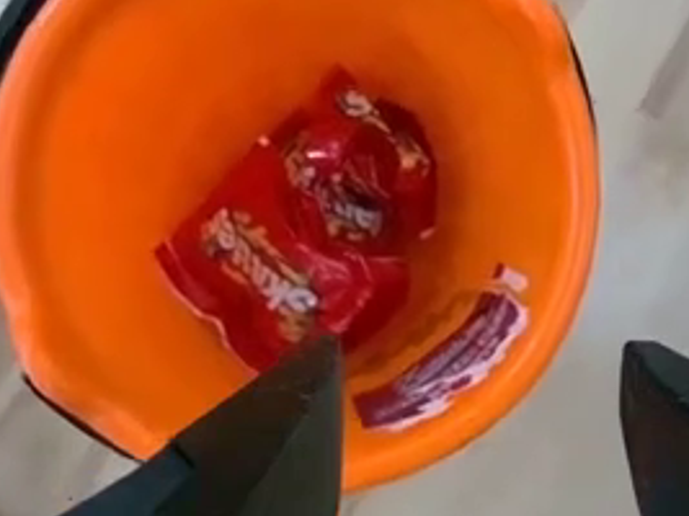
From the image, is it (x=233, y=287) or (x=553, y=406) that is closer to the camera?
(x=233, y=287)

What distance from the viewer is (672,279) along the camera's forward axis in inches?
14.36

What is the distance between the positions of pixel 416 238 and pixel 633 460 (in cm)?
23.3

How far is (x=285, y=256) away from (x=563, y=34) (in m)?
0.128

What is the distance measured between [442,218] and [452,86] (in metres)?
0.059

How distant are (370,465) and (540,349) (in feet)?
0.187

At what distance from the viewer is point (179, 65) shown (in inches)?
10.89

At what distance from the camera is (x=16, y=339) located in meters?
0.223

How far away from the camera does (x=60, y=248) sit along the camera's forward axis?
245 mm

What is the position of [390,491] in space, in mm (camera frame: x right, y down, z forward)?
(21, 100, 363)

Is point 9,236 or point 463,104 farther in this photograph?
point 463,104

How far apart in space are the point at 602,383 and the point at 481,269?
11.3 cm

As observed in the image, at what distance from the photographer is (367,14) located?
279mm

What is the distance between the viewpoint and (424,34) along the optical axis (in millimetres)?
274

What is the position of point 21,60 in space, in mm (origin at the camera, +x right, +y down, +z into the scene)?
(-85, -53, 227)

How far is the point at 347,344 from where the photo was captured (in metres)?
0.309

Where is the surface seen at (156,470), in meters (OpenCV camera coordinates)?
(-0.015, 0.018, 0.071)

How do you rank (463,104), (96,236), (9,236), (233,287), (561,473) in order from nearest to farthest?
(9,236) < (96,236) < (463,104) < (233,287) < (561,473)

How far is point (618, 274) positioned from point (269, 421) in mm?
312

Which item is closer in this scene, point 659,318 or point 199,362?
point 199,362

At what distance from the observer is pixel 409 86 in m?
0.312

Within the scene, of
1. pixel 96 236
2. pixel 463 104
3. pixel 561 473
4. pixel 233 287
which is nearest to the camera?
pixel 96 236

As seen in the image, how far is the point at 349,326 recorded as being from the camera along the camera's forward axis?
11.91 inches
